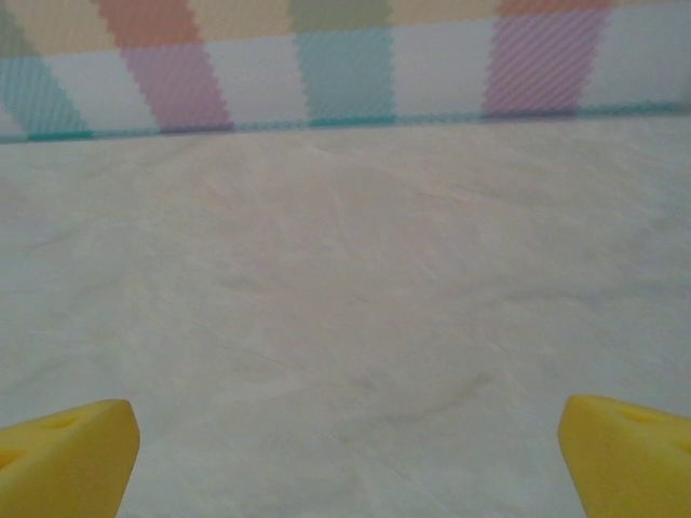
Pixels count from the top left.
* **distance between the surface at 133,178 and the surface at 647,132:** 46.6 centimetres
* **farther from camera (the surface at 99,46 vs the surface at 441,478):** the surface at 99,46
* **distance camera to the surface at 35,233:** 37.7 centimetres
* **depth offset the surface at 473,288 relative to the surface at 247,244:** -5.0 centimetres
